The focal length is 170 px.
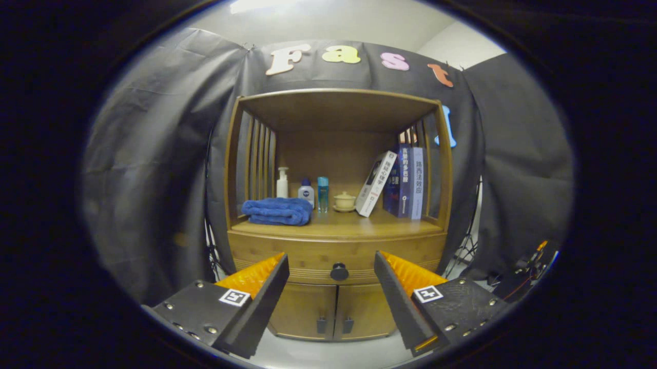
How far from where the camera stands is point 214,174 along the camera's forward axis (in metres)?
0.67

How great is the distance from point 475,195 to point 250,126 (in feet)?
4.17

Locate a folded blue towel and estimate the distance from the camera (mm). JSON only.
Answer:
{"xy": [278, 211], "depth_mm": 408}

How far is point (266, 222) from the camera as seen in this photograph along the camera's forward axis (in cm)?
41.3

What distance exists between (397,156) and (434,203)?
0.22m

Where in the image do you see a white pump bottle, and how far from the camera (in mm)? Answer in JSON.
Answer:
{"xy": [282, 183], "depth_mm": 639}

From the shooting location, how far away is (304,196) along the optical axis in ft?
2.10

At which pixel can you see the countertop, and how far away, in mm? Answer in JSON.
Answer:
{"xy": [354, 225], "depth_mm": 441}

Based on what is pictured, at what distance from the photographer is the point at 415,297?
0.206 ft

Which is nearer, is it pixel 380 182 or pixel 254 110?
pixel 254 110

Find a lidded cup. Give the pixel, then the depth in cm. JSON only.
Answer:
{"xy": [344, 201], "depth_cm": 60.0}

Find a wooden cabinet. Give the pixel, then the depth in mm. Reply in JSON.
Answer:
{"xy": [336, 241], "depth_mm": 351}

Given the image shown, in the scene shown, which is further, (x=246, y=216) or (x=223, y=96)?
(x=223, y=96)

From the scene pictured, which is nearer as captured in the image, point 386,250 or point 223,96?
point 386,250

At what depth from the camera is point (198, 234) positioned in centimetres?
59.5

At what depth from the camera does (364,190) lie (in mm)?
629

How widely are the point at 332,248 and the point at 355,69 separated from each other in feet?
3.39

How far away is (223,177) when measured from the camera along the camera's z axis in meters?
0.68

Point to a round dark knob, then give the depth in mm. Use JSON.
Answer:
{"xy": [339, 271], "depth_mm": 330}

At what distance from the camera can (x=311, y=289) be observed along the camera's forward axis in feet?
1.17

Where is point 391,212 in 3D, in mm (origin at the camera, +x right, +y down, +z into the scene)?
(216, 87, 573)

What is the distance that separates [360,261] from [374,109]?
1.570 feet

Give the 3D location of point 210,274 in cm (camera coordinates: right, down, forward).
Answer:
(-62.5, 49.1, 58.7)
